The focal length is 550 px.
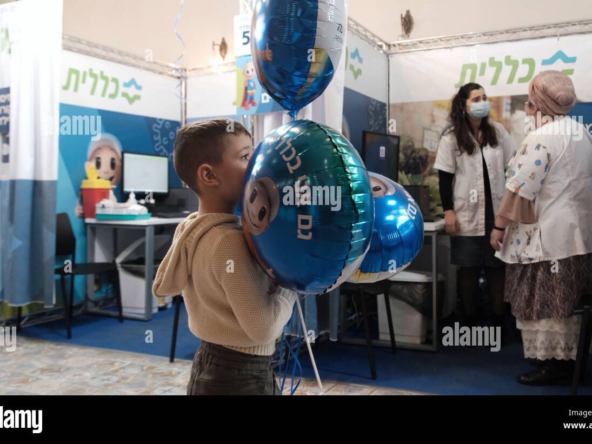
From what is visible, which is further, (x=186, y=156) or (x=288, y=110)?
(x=288, y=110)

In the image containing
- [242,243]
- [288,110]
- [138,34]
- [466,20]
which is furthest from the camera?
[138,34]

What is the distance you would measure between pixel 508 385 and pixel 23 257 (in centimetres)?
315

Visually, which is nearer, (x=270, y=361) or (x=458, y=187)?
(x=270, y=361)

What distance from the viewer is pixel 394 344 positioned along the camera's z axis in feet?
10.9

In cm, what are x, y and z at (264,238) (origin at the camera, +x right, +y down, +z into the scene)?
(-5, 3, 93)

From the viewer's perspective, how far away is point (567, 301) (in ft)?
8.34

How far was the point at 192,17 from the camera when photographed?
7.00 metres

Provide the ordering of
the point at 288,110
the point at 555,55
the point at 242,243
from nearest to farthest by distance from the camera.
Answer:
the point at 242,243
the point at 288,110
the point at 555,55

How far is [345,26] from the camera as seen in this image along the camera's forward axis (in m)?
1.31

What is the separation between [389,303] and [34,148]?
2.60m

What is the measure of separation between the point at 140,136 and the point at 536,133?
12.0ft

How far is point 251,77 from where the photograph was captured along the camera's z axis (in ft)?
9.64

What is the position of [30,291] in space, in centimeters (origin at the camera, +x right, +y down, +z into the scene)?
(-183, 48, 386)

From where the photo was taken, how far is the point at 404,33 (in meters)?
5.63

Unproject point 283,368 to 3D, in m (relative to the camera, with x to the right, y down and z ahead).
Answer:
(-0.07, 0.79, 3.01)

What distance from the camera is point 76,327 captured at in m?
4.20

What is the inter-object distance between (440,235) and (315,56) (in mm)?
3283

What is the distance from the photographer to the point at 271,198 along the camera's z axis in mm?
921

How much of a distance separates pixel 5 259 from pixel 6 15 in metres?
1.68

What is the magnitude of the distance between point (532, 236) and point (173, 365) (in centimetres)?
207

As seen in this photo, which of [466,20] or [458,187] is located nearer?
[458,187]

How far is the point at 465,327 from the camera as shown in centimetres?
364
